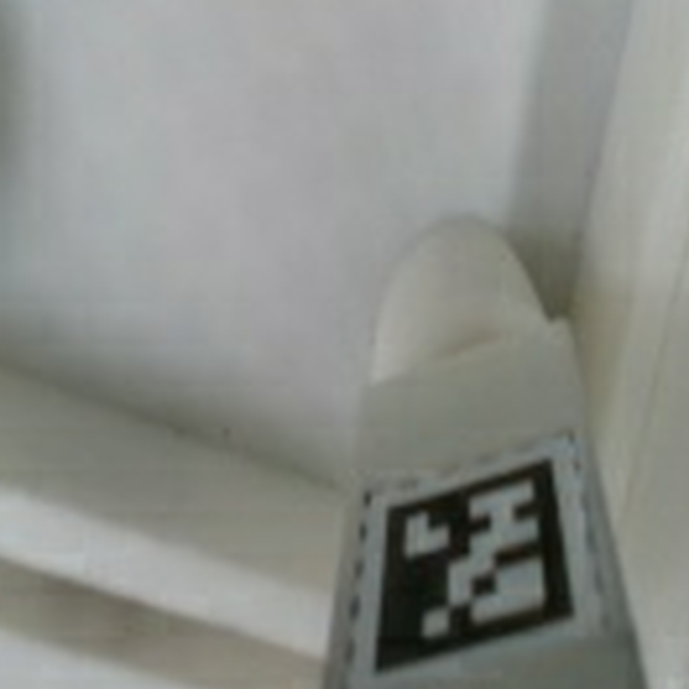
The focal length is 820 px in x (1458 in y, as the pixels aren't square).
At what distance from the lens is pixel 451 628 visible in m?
0.082

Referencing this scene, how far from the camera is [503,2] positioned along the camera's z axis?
0.469ft

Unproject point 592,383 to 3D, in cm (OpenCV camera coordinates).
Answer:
(4.2, 0.4, 13.7)

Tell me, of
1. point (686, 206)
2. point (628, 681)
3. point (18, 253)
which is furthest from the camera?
point (18, 253)

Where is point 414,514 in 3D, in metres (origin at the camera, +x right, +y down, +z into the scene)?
(0.008, 0.011, 0.094)

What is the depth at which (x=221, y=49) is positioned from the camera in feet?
0.469

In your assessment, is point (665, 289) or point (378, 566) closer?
point (378, 566)

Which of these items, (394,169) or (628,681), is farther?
(394,169)

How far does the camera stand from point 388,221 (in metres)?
0.149

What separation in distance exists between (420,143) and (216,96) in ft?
0.115

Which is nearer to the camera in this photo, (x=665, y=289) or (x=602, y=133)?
(x=665, y=289)

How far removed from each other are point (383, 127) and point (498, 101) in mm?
21

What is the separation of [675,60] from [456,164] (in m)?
0.040

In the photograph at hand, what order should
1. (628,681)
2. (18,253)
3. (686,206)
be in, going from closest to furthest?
(628,681)
(686,206)
(18,253)

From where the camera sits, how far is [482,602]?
0.083 meters

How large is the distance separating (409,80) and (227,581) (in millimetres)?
57

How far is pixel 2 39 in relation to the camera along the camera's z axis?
14.1cm

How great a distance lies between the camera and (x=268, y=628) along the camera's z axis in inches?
5.30

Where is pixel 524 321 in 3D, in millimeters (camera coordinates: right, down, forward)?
(29, -2, 131)

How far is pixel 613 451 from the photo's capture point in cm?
13.2

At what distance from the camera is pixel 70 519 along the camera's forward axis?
0.131m

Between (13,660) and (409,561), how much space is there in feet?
0.242

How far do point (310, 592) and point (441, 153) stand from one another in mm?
49
